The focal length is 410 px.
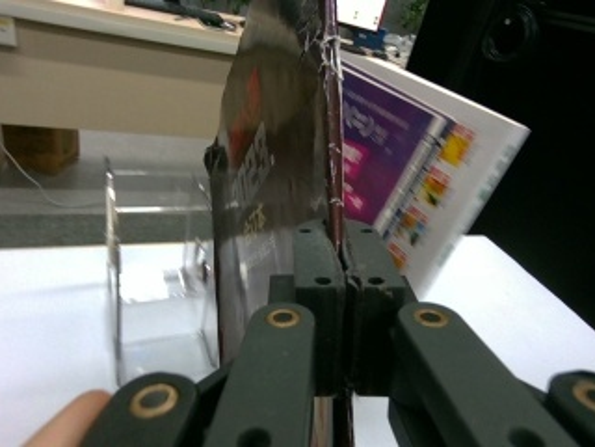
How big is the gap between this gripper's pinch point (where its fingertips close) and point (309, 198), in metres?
0.02

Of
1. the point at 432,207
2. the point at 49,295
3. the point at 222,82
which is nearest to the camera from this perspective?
the point at 432,207

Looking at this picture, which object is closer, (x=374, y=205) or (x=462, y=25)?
(x=374, y=205)

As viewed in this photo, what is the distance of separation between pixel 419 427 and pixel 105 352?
0.35 metres

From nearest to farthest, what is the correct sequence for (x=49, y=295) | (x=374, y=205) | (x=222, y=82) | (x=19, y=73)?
1. (x=374, y=205)
2. (x=49, y=295)
3. (x=19, y=73)
4. (x=222, y=82)

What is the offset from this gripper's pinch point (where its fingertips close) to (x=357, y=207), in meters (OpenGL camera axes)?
(0.032, 0.019, -0.171)

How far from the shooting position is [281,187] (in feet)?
0.52

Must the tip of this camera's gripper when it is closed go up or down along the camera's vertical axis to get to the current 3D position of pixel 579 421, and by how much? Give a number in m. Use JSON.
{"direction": "down", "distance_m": 0.018}

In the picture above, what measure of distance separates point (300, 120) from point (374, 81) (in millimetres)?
172

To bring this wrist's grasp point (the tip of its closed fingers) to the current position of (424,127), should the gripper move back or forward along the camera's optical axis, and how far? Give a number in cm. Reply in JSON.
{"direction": "forward", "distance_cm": 13.0}

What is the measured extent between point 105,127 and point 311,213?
5.200ft

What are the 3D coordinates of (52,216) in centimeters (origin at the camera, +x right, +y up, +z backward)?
(-93.4, 2.5, -153.7)

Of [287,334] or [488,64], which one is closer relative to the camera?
[287,334]

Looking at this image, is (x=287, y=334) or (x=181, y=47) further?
(x=181, y=47)

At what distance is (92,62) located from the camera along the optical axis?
4.426 feet

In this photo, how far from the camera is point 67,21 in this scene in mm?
1253

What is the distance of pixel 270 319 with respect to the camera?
70 millimetres

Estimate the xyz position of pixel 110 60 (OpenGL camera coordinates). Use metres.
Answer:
(-0.634, 0.552, -1.365)

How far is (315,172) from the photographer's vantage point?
116 millimetres

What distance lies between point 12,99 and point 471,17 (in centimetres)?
157.0

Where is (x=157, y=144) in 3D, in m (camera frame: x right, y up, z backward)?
(-0.796, 0.448, -2.289)

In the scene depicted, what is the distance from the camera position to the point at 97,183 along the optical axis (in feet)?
5.92

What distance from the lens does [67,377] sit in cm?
32.7

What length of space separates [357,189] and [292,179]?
0.490ft

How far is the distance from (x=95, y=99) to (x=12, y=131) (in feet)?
1.74

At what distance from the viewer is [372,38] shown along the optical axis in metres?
1.95

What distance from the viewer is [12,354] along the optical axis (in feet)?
1.09
